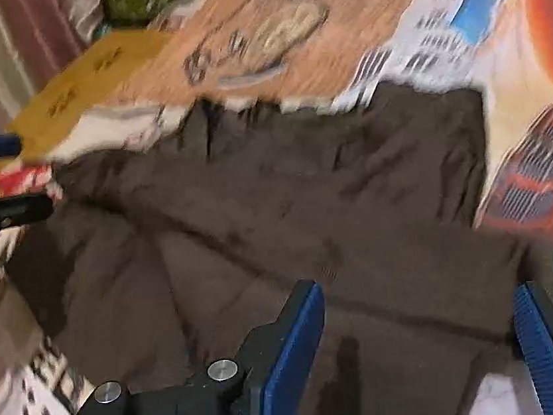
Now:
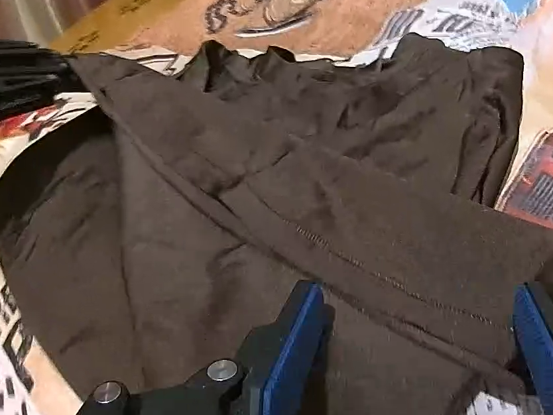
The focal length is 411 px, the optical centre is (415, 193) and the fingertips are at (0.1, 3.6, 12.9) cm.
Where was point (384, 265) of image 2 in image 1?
[389, 281]
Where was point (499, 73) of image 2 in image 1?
[465, 110]
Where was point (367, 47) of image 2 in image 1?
[345, 89]
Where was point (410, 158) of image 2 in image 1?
[400, 190]
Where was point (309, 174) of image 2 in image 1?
[322, 214]
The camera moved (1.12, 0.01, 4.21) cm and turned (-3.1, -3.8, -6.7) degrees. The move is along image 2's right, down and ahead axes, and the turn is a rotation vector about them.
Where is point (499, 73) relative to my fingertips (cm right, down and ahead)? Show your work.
In image 1: (465, 110)
Lens distortion: too large to triangulate
Depth by eye ≈ 19.6 cm
Right of the camera ≈ 4.2 cm
Down from the camera ≈ -6.0 cm
Offset = (right, down, depth) - fingertips = (4.2, -6.0, 19.6) - (0.1, 3.6, 12.9) = (4.1, -9.6, 6.7) cm
If I closed now, would that point be between the fingertips? no
